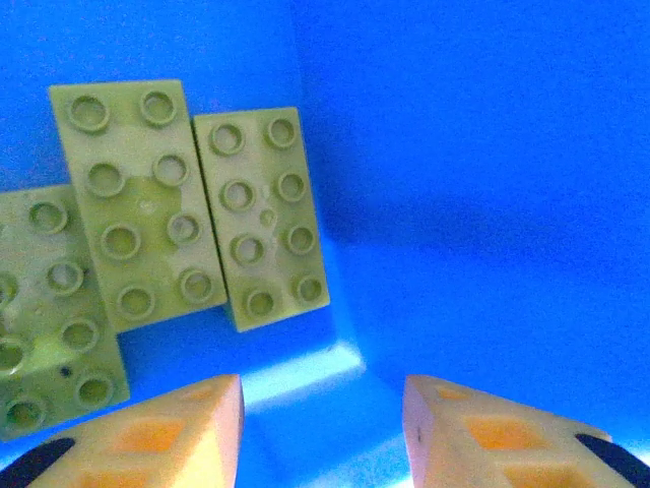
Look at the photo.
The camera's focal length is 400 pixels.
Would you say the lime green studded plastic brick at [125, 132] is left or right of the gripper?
left

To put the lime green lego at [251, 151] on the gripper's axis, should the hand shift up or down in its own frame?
up

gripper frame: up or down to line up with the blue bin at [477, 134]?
up

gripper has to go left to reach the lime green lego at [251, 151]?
Yes.

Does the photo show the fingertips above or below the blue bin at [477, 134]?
Below.

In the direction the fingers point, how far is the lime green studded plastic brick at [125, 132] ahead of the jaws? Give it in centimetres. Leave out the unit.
3.4

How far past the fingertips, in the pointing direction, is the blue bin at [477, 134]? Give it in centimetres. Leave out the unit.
1.1

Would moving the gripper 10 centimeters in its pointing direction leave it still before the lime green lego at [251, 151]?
No.

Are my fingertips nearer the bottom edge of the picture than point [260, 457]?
No.

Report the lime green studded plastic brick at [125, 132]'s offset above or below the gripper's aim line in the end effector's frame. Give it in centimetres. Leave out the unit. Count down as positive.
-5.4

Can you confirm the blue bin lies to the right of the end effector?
Yes.

